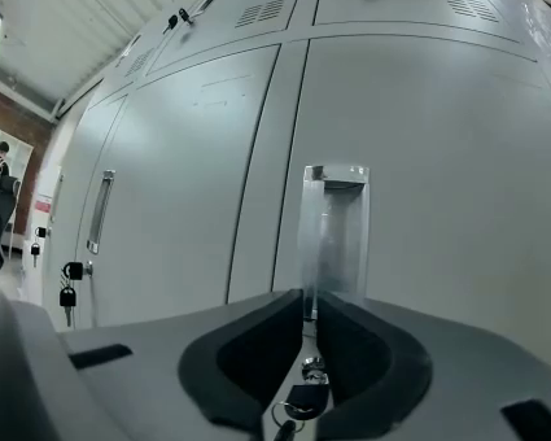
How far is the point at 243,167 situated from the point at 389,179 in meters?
0.10

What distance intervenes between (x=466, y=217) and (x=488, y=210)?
1.6cm

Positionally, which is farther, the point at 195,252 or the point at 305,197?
the point at 195,252

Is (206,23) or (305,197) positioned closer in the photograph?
(305,197)

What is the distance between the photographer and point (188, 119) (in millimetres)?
181

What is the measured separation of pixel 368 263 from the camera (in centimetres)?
10.2

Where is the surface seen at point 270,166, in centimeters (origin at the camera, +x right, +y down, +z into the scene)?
(-0.4, -3.8, 13.6)

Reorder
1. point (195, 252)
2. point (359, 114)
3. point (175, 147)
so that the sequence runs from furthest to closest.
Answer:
point (175, 147)
point (195, 252)
point (359, 114)

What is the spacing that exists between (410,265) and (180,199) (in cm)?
17.5

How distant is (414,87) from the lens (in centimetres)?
10.2

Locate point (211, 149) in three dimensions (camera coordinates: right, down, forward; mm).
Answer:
(-56, -59, 160)

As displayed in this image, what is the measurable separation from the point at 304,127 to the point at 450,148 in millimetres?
103

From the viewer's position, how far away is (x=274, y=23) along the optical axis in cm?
17.1

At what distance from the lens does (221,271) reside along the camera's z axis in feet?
0.45

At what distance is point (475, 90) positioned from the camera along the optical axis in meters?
0.08

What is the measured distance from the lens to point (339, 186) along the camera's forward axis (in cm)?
12.3

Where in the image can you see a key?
(305,397)

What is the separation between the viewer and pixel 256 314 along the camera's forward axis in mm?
84
